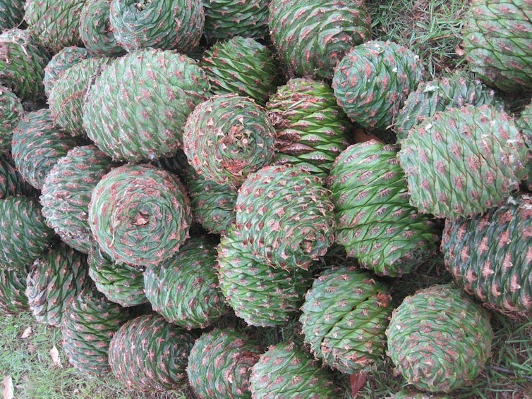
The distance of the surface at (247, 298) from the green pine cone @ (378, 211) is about 31 centimetres.
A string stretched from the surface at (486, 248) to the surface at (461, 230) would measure 6 centimetres.
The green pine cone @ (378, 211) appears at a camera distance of 136 centimetres.
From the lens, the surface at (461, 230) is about 129 centimetres away.
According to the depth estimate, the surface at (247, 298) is 144 centimetres from the camera.
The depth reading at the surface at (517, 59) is 129 centimetres.
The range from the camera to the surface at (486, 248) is 126 centimetres.
